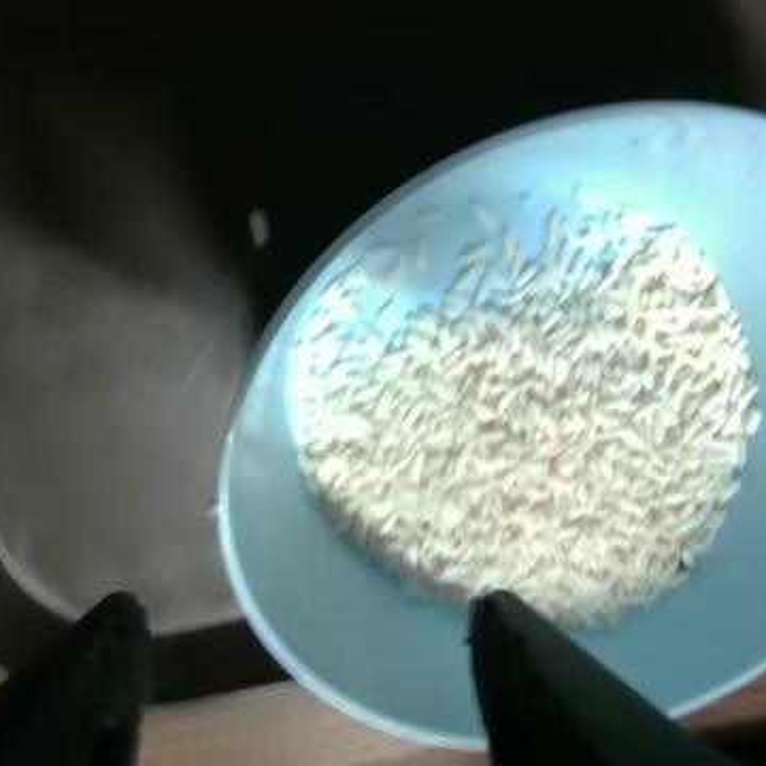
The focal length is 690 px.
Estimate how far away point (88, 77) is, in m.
0.124
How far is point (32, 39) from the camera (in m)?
0.121
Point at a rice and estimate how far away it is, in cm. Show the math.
Pixel: (522, 433)
Opposite edges: (477, 593), (566, 221)
Span in the image = √((566 - 477)² + (593 - 221)²) = 382 px
Real span ≈ 8.6 cm
Distance = focal length × real span / span in the image = 690 × 8.6 / 382 = 15.5 cm
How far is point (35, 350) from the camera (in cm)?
14.5
